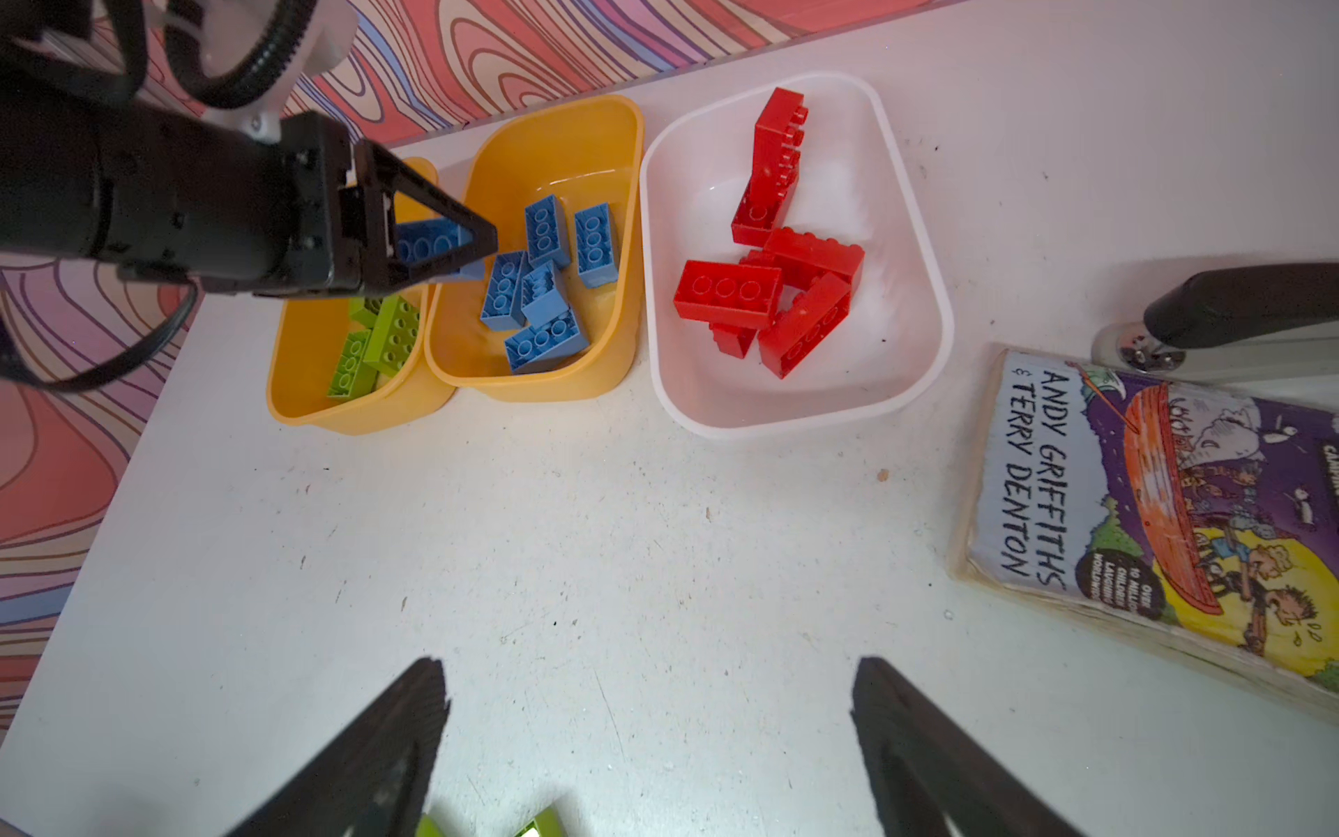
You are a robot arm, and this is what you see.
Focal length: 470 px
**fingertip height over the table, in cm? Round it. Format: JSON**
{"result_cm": 21}

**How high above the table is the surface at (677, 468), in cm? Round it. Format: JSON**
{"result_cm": 0}

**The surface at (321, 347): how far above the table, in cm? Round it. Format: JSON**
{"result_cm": 3}

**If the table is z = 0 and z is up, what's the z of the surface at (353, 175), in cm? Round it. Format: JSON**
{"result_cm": 20}

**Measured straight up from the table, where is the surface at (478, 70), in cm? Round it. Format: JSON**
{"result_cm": 3}

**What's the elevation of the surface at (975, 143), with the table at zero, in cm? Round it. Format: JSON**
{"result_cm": 0}

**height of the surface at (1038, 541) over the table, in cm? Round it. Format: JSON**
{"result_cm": 3}

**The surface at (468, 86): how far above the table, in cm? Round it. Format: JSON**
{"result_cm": 2}

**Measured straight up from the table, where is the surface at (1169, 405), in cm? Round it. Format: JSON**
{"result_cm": 2}

